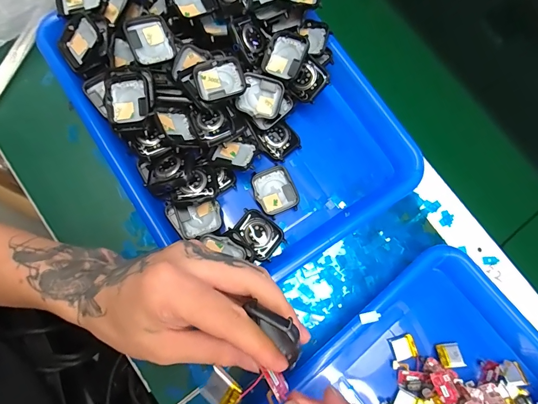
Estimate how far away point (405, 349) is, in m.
0.296
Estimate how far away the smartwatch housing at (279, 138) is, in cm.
32.9
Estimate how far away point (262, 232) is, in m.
0.303
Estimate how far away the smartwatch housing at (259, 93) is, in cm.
31.7
